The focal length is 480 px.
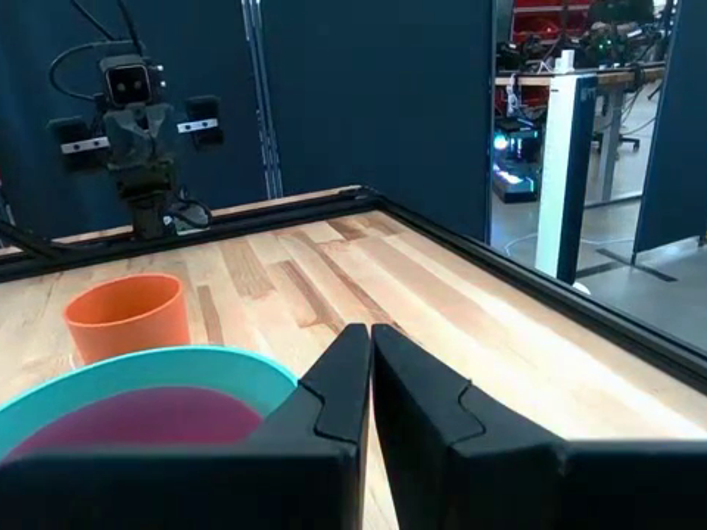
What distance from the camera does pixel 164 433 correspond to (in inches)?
9.40

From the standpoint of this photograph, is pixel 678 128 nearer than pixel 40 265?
No

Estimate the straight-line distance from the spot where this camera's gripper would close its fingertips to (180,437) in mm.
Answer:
174

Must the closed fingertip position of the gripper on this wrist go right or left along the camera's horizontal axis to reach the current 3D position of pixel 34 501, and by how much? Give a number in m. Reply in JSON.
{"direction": "left", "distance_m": 0.027}

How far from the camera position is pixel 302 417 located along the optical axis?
6.4 centimetres

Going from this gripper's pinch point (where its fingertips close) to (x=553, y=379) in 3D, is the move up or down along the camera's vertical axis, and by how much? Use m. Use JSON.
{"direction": "down", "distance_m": 0.067}

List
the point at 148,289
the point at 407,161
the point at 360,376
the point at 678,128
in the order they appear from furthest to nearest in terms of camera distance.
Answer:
the point at 678,128, the point at 407,161, the point at 148,289, the point at 360,376

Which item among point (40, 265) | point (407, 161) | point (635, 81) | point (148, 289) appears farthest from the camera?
point (635, 81)

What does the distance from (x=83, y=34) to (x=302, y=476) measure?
5.275ft

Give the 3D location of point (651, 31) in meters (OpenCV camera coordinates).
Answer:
(1.749, -1.372, 2.882)

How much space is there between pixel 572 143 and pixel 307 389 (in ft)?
6.85

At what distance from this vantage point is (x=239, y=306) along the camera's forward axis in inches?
20.45

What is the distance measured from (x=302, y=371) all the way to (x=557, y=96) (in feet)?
6.27

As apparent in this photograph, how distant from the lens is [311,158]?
1.62 m

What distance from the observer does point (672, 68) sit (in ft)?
6.86

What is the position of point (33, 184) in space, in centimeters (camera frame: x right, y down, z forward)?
(-96.3, -24.1, 137.7)

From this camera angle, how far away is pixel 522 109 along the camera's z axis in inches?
141.12

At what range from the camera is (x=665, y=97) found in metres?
2.13

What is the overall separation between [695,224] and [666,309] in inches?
27.21

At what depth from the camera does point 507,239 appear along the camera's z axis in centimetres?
282.7

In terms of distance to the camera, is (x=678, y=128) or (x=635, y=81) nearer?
(x=678, y=128)

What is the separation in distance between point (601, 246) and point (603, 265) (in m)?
0.23

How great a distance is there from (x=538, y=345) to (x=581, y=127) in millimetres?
1765

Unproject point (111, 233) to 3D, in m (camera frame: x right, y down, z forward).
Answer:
(-0.393, -0.051, 0.752)

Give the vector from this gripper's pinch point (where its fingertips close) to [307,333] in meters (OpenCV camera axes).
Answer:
(-0.050, 0.046, 0.345)

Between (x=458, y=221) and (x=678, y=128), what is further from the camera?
(x=678, y=128)

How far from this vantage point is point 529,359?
0.39m
